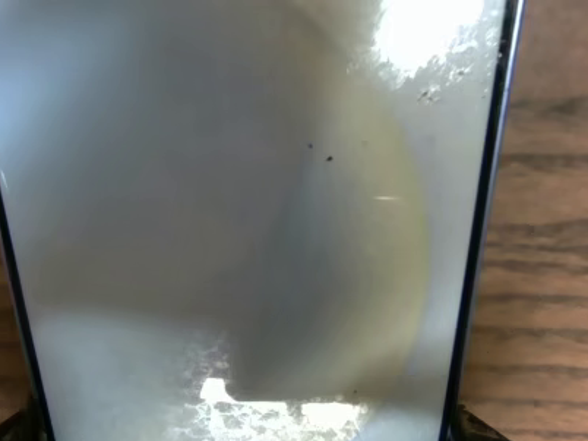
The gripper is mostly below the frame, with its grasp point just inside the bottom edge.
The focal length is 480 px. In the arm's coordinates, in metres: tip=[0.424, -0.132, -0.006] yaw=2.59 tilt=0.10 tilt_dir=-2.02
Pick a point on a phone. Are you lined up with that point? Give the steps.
Phone: at (242, 145)
Where the gripper would land: (249, 433)
Gap right in the picture ≈ -0.002 m
Gap up in the picture ≈ 0.056 m
Picture right, in the arm's axes = (cos(yaw), sin(yaw)) = (cos(2.59), sin(2.59)) = (-0.852, 0.524)
Picture up, in the arm's axes = (-sin(yaw), cos(yaw)) = (-0.524, -0.852)
Move = gap right × picture right + gap up × picture up = -0.002 × (-0.852, 0.524) + 0.056 × (-0.524, -0.852) = (-0.028, -0.049) m
New position = tip + move = (0.424, -0.132) + (-0.028, -0.049) = (0.396, -0.181) m
Distance to move = √((-0.028)² + (-0.049)²) = 0.056 m
Lined up (within 0.02 m)? 0.056 ≥ 0.02, so no
